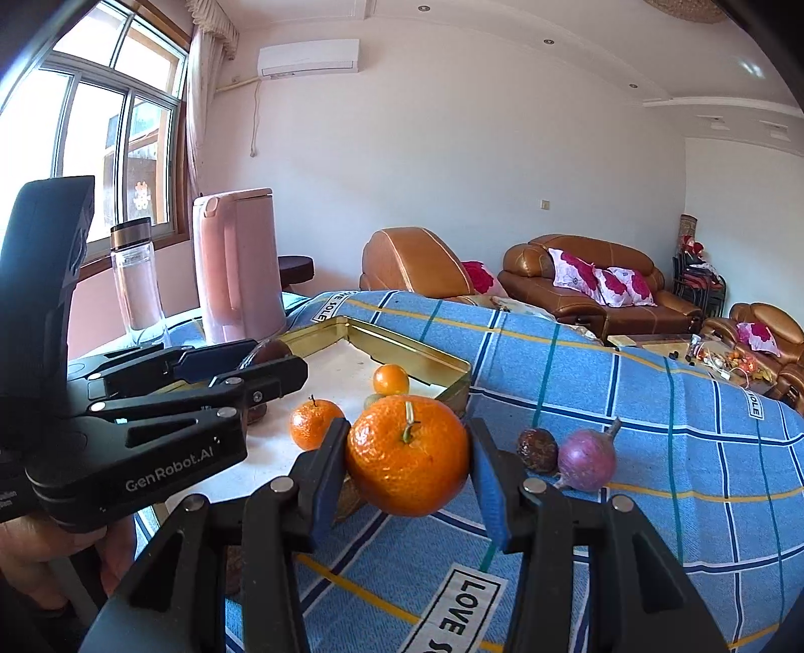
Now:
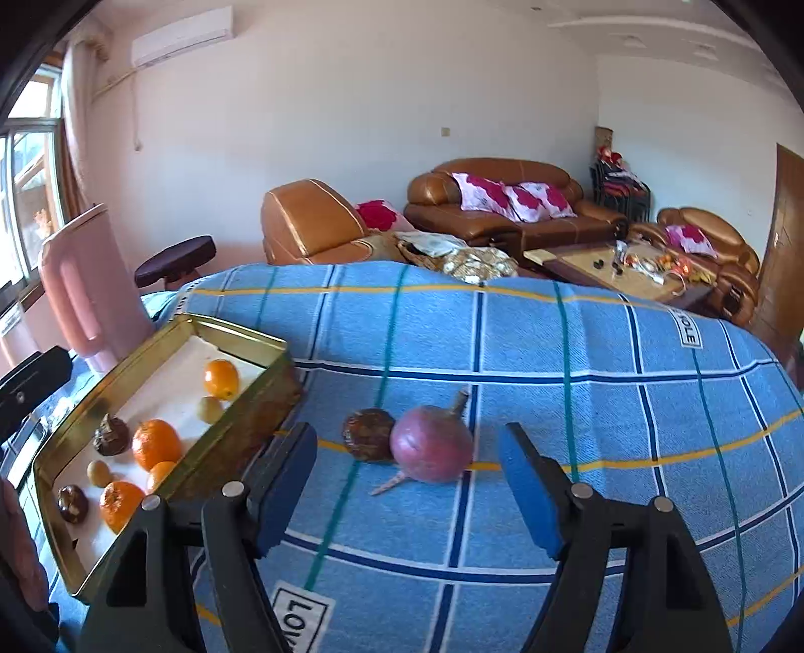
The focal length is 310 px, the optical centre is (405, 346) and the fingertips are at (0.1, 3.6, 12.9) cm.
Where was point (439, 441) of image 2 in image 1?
[602, 454]
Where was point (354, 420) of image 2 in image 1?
[530, 434]
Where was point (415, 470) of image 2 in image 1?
[581, 476]
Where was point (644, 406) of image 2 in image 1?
[721, 458]
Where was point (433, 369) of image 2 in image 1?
[577, 409]
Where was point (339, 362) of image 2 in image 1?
[498, 392]
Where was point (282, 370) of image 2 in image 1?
[465, 387]
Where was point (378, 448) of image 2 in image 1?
[547, 459]
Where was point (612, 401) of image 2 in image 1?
[700, 452]
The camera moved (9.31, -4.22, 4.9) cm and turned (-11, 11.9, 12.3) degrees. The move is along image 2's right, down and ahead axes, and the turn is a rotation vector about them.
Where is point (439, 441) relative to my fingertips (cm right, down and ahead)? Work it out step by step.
Match in image 1: (602, 454)
Lens distortion: too large to triangulate
Depth: about 17.1 cm
Right of the camera: about 1.9 cm
Down from the camera: about 5.5 cm
Offset = (right, down, depth) - fingertips = (1.9, 5.5, 17.1) - (0.1, 3.6, 12.9) = (1.8, 1.9, 4.2) cm
Is that point where the fingertips would close? no
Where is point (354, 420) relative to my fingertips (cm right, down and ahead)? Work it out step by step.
Match in image 1: (530, 434)
Lens distortion: too large to triangulate
Depth: about 20.4 cm
Right of the camera: about -3.5 cm
Down from the camera: about 5.0 cm
Offset = (right, down, depth) - fingertips = (-3.5, 5.0, 20.4) - (0.1, 3.6, 12.9) = (-3.6, 1.4, 7.5) cm
Is that point where the fingertips would close? no
